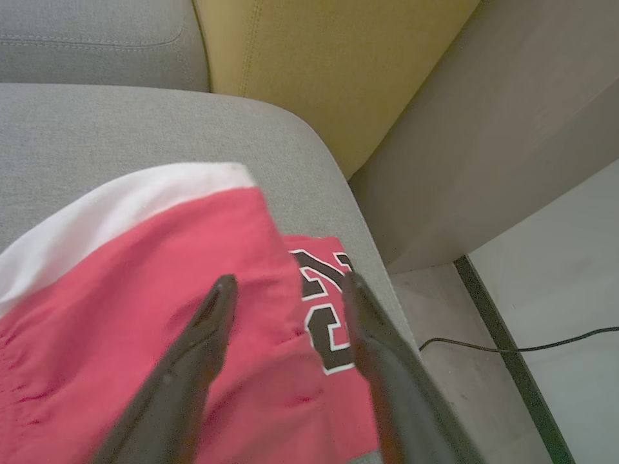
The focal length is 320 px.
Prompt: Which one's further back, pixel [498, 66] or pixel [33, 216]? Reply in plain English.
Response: Given pixel [498, 66] and pixel [33, 216], the farther one from the lens is pixel [498, 66].

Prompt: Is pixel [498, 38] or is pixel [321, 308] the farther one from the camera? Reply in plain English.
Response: Ranking pixel [498, 38] and pixel [321, 308] by depth, the farther comes out as pixel [498, 38].

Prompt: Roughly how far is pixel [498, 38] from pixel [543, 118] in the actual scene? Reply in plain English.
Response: As the crow flies, pixel [498, 38] to pixel [543, 118] is 12.0cm.

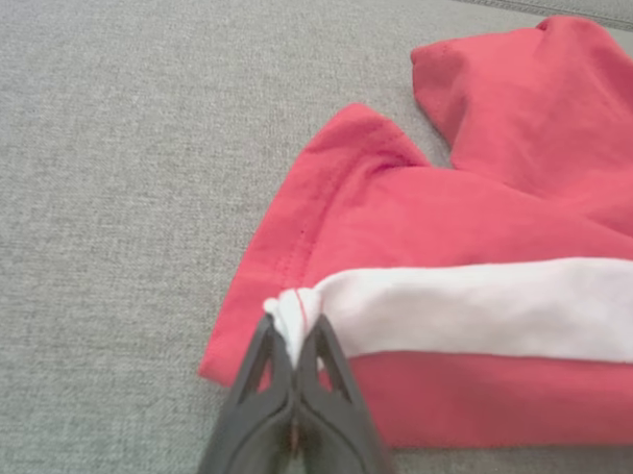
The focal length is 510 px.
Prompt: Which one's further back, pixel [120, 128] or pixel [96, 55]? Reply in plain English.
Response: Given pixel [120, 128] and pixel [96, 55], the farther one from the lens is pixel [96, 55].

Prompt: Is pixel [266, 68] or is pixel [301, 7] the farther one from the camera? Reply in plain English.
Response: Ranking pixel [266, 68] and pixel [301, 7] by depth, the farther comes out as pixel [301, 7].

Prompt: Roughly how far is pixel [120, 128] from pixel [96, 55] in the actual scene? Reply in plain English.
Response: As the crow flies, pixel [120, 128] to pixel [96, 55] is 5.4cm.

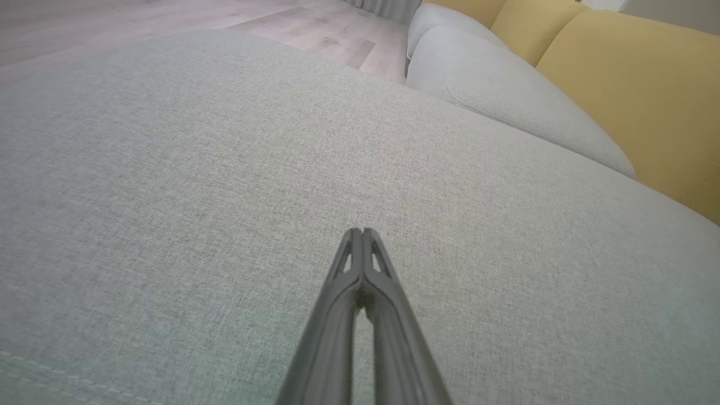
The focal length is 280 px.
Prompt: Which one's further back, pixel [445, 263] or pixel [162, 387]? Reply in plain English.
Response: Given pixel [445, 263] and pixel [162, 387], the farther one from the lens is pixel [445, 263].

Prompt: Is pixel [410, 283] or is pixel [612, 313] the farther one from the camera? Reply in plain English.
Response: Ranking pixel [410, 283] and pixel [612, 313] by depth, the farther comes out as pixel [612, 313].

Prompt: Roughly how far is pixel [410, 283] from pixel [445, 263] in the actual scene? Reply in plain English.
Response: As the crow flies, pixel [410, 283] to pixel [445, 263] is 3.2cm.

